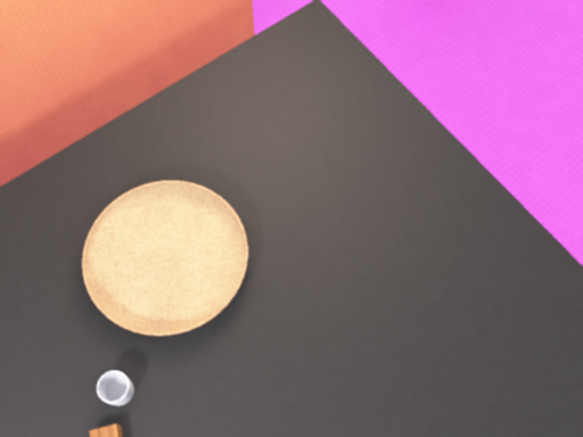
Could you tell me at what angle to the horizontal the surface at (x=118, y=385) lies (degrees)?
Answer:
0 degrees
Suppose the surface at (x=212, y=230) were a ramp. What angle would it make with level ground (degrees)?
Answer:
0 degrees
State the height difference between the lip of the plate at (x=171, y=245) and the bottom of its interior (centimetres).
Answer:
2 centimeters
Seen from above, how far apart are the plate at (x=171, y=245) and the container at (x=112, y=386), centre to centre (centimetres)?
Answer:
20 centimeters
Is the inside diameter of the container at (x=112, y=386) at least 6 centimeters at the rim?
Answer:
No
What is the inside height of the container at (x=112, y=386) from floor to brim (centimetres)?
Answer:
3 centimeters
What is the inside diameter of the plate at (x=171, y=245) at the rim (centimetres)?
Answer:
24 centimeters
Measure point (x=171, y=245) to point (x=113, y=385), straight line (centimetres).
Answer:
22 centimeters
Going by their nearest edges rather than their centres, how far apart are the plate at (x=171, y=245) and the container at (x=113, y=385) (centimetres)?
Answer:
6 centimeters
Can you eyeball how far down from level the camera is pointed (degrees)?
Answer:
66 degrees
